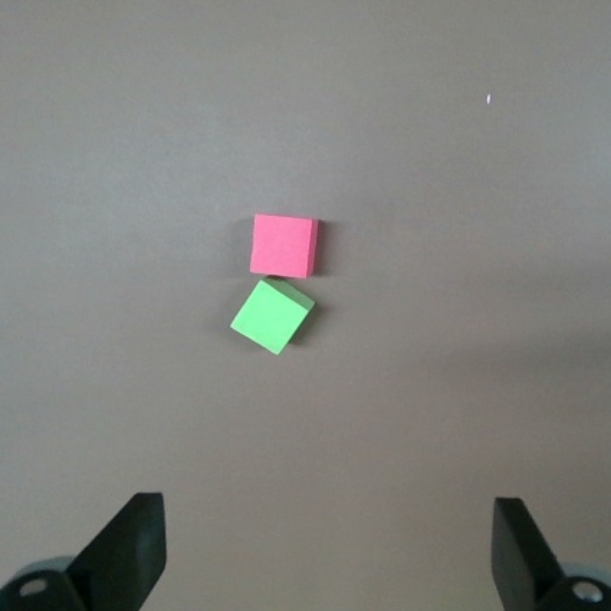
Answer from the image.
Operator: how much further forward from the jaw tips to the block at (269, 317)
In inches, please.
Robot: 17
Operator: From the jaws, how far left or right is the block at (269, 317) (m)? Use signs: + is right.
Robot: -0.09
